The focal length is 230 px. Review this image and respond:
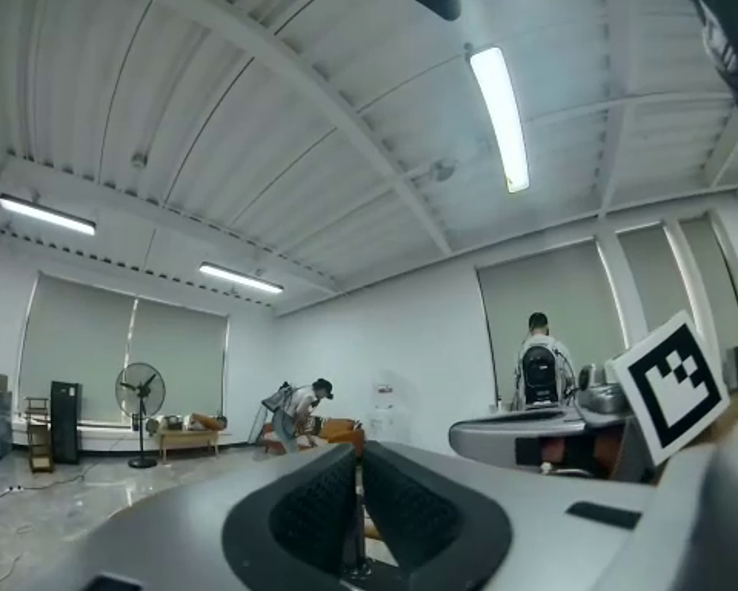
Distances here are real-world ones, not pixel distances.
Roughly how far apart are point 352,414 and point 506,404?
6.709 ft

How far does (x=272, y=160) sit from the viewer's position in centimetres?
164.4

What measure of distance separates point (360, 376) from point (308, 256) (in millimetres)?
1839

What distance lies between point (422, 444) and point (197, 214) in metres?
3.65

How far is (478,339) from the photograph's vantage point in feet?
8.40

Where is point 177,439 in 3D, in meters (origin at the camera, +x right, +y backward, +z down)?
(-2.722, -2.287, 2.012)

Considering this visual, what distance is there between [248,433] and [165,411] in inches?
59.04

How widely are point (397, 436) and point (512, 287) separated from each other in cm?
228.9

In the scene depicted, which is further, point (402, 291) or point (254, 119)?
point (402, 291)

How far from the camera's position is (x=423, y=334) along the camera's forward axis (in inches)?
114.49

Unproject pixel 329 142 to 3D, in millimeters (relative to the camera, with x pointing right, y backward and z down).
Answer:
(-271, -1567, -1146)

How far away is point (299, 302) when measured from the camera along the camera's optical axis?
4155mm

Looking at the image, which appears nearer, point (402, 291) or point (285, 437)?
point (285, 437)

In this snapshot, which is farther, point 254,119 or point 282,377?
point 282,377

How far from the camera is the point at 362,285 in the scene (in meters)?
3.44

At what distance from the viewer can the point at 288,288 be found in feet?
12.76

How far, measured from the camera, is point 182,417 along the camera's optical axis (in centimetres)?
261.6

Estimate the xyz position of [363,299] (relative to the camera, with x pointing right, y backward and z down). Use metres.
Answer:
(-0.081, -3.538, 0.057)

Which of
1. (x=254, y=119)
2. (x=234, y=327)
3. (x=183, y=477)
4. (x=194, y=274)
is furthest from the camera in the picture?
(x=234, y=327)

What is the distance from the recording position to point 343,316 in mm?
3647

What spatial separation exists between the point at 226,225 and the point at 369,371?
2598 millimetres

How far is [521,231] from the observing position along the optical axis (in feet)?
7.84

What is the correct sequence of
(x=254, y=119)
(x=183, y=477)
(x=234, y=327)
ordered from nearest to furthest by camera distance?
(x=254, y=119) < (x=183, y=477) < (x=234, y=327)
